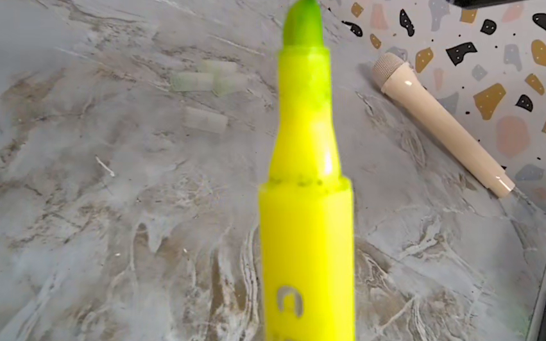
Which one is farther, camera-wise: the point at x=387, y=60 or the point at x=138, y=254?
the point at x=387, y=60
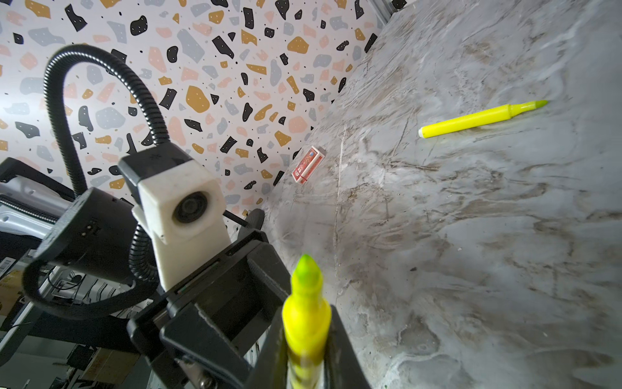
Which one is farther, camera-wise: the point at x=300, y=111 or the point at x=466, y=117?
the point at x=300, y=111
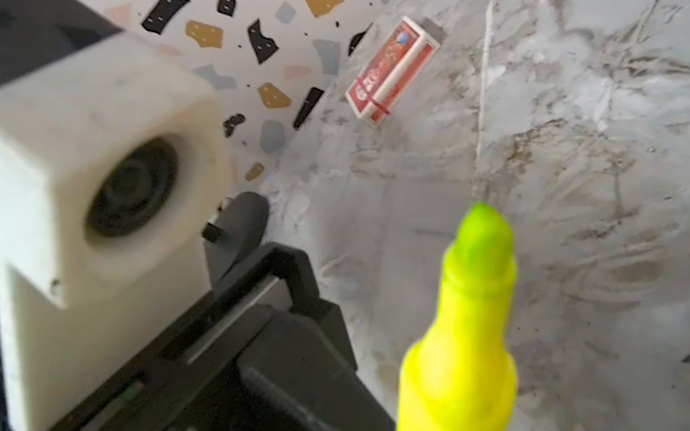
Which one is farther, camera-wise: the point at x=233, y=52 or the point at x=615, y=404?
the point at x=233, y=52
